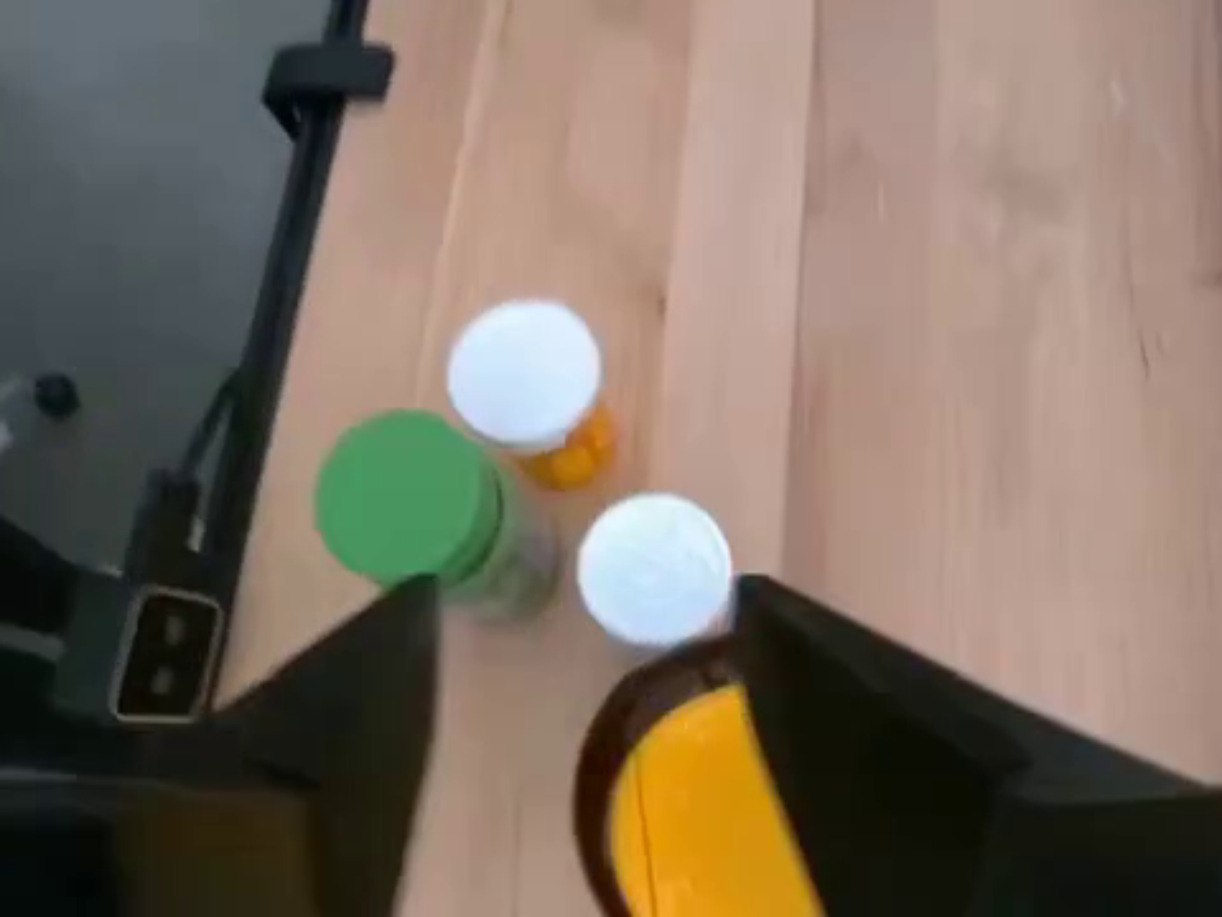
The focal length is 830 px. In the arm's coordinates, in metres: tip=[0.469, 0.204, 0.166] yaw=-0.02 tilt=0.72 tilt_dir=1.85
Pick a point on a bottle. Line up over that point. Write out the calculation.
Bottle: pixel (426, 510)
Spot straight below the gripper: (655, 660)
Offset right in the picture ≈ -0.050 m
Offset up in the picture ≈ 0.034 m
Picture right, in the arm's axes = (cos(yaw), sin(yaw)) = (cos(-0.02), sin(-0.02)) = (1.000, -0.020)
Picture up, in the arm's axes = (-sin(yaw), cos(yaw)) = (0.020, 1.000)
Move = offset right × picture right + offset up × picture up = -0.050 × (1.000, -0.020) + 0.034 × (0.020, 1.000) = (-0.049, 0.035) m
New position = tip + move = (0.469, 0.204) + (-0.049, 0.035) = (0.420, 0.239) m
Length of the move = √((-0.049)² + 0.035²) = 0.060 m
Lined up before the move (within 0.02 m)? 0.060 ≥ 0.02, so no
